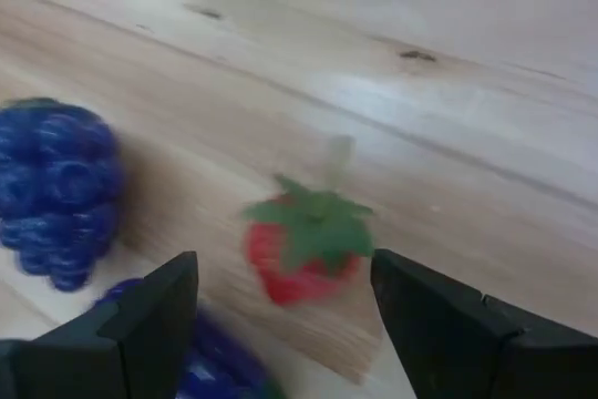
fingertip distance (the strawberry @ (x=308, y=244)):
0.9 centimetres.
